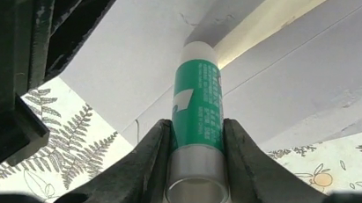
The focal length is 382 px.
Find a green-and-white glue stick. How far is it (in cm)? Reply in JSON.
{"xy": [198, 97], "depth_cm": 13.9}
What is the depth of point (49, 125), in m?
0.22
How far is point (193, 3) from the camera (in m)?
0.17
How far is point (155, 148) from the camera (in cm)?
10.8
